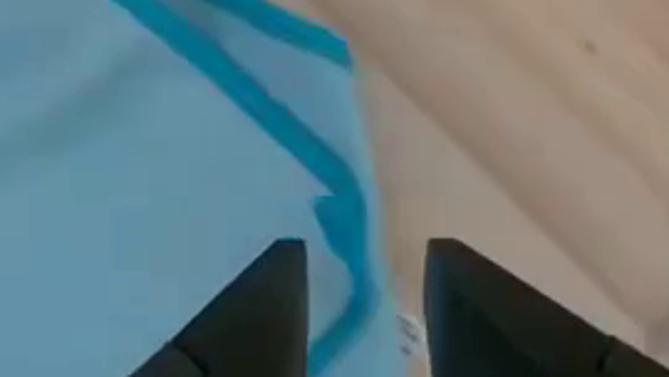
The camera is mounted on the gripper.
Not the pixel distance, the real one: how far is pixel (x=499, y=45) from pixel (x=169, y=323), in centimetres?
My estimate is 11.1 cm.

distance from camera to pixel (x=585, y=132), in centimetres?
It's about 21.2 cm away.

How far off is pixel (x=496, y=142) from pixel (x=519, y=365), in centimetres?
Straight line: 14.1 cm.

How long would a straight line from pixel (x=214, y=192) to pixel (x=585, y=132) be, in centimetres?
About 9.8 cm, straight-line.

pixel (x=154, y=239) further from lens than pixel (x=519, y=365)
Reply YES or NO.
YES

